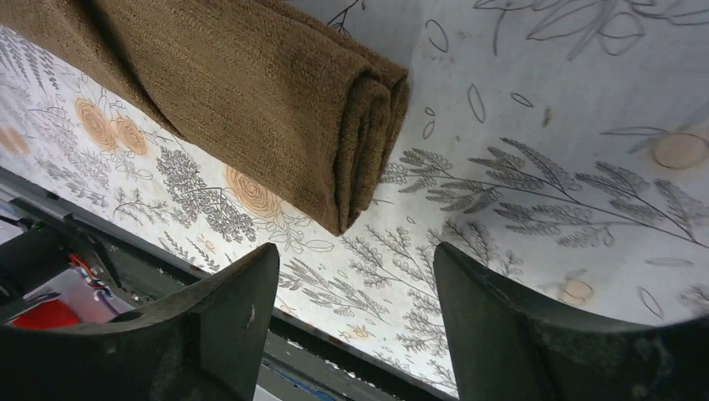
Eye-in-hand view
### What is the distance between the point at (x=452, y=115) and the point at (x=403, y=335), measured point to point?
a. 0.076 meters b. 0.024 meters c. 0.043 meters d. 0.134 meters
d

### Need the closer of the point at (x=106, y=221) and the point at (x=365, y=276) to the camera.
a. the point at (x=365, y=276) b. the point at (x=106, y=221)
a

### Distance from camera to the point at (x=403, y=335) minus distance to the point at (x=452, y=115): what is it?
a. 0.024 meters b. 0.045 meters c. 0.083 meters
c

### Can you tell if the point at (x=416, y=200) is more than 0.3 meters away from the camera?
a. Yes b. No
b

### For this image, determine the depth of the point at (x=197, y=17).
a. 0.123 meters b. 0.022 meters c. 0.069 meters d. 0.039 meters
a

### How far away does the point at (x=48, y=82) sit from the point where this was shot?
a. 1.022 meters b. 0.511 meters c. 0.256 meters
c

